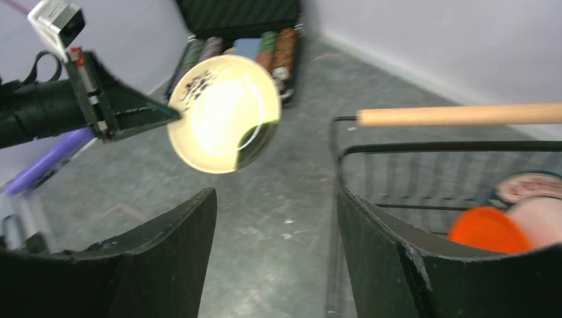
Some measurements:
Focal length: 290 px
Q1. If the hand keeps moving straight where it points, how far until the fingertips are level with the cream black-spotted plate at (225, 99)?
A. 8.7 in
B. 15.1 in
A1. A.

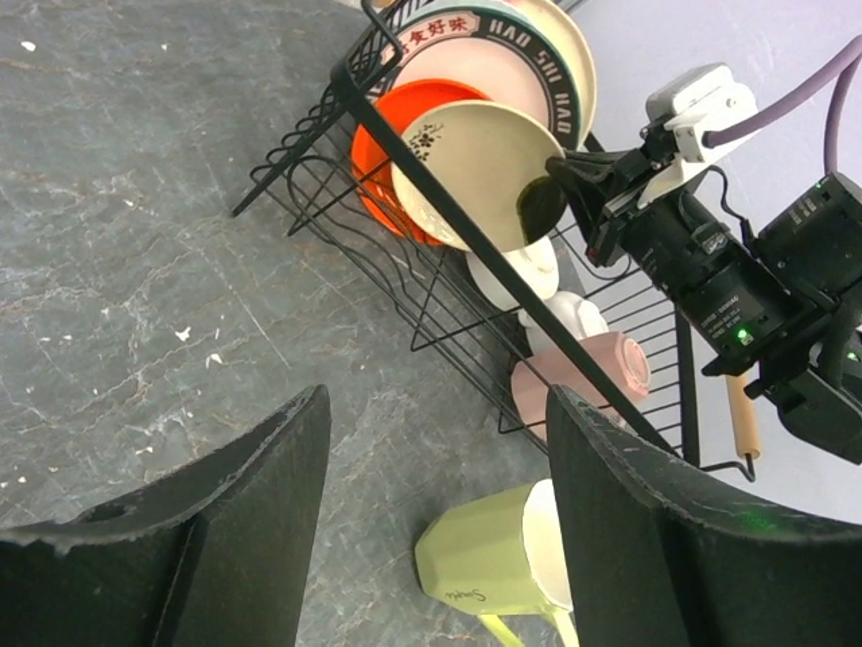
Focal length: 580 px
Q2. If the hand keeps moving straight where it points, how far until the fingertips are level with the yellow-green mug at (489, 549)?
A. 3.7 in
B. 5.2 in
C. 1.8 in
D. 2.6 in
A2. C.

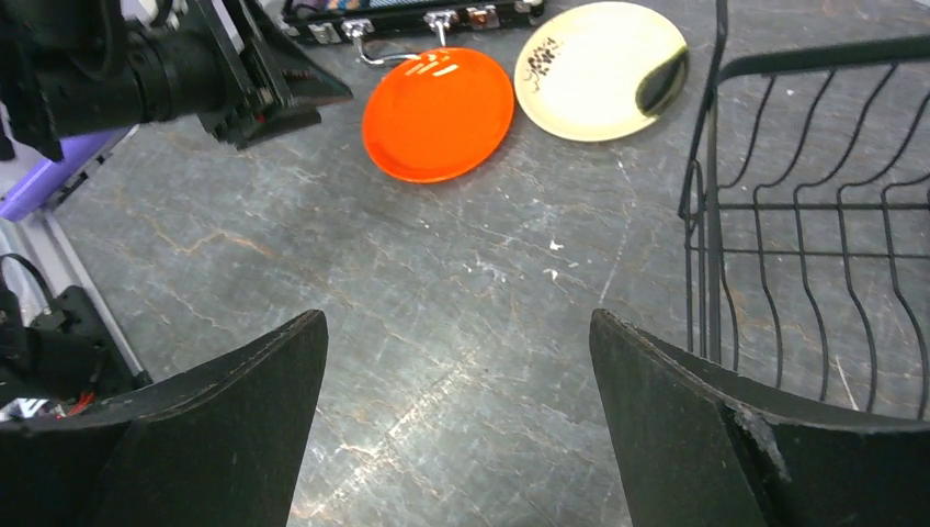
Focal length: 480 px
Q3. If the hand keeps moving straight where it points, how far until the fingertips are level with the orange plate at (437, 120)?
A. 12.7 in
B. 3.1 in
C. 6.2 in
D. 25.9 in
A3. A.

